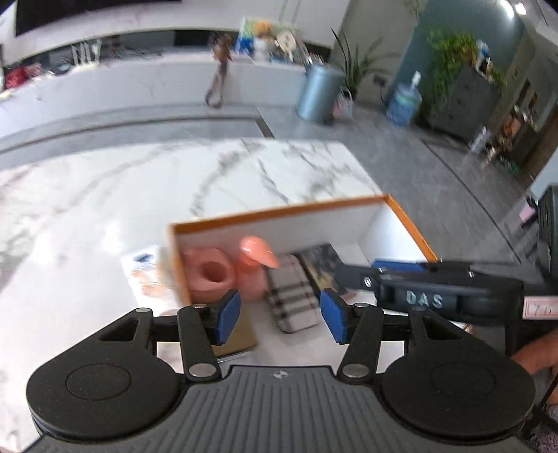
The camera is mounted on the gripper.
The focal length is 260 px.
What's the depth to the spot at (227, 304)? Reply in plain English.
About 0.4 feet.
Depth to the spot at (394, 372), please. Reply in plain English.
The depth is 0.2 feet.
The spot at (427, 70) — depth? Reply in plain English.
The depth is 6.3 feet.
Depth to the spot at (498, 212), please. Reply in plain English.
The spot at (498, 212) sits about 5.7 feet away.
what depth is the spot at (410, 175) at
Reply in plain English.
Somewhere near 5.1 feet.
Is the spot at (380, 117) at less than 10 feet from the camera?
Yes.
